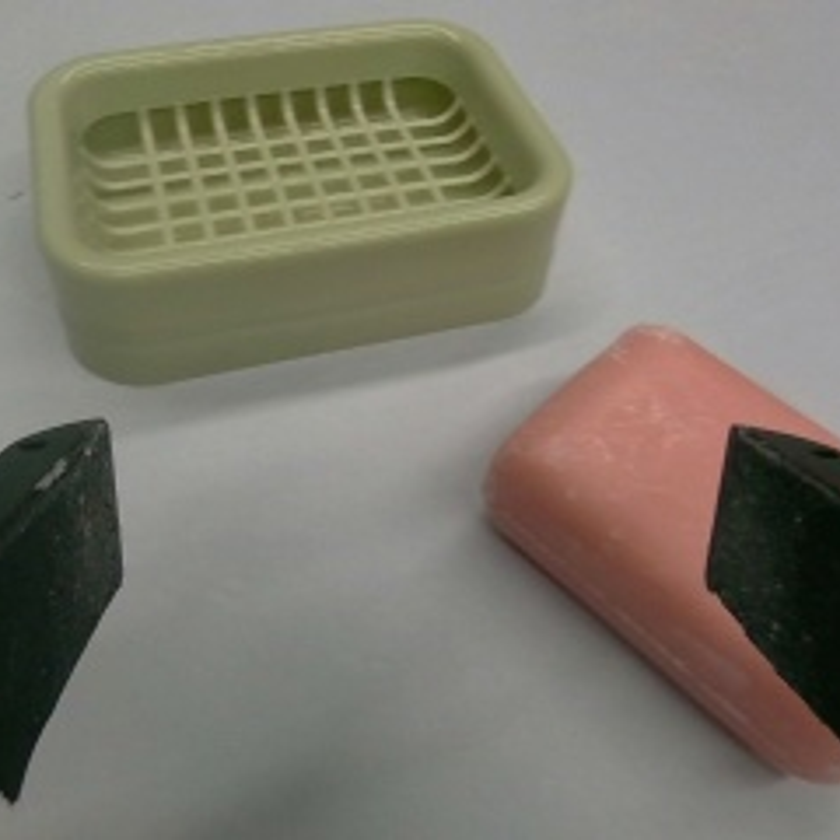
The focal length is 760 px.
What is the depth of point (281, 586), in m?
0.15
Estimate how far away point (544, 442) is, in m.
0.14
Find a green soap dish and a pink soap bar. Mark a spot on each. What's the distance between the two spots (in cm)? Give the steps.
Green soap dish: pixel (306, 183), depth ≈ 19.3 cm
Pink soap bar: pixel (603, 474), depth ≈ 13.2 cm
Offset across the image ≈ 8.8 cm
Depth offset = 19.3 − 13.2 = 6.1 cm
Straight-line distance = √(offset across the image² + depth offset²) = √(8.8² + 6.1²) = 10.7 cm
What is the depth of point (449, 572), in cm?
15.3
